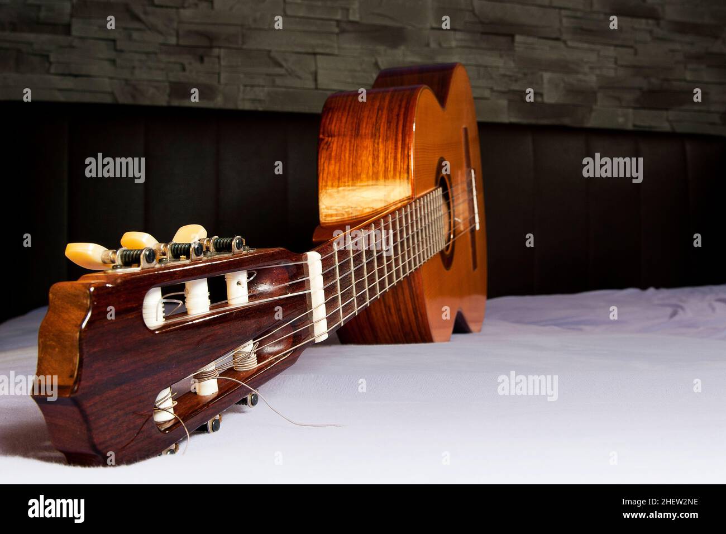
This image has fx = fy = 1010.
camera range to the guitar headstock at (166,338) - 21 inches
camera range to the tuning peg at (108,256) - 21 inches
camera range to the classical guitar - 25 inches
